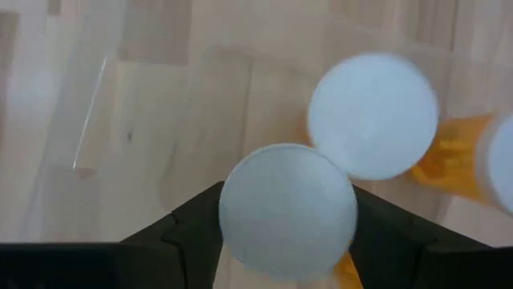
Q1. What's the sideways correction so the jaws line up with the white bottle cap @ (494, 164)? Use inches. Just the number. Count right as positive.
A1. +2.9

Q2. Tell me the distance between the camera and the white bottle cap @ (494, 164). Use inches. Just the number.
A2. 3.6

